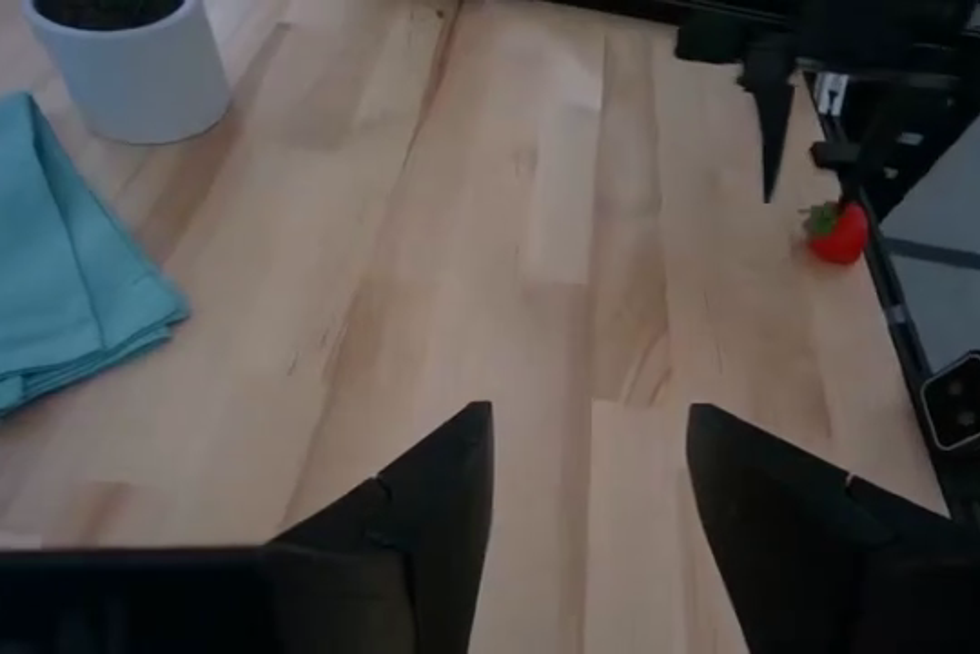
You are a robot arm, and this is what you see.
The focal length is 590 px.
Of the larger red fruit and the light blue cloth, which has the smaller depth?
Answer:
The light blue cloth
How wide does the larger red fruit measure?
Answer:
4.0 cm
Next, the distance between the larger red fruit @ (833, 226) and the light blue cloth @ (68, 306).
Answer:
46.9 cm
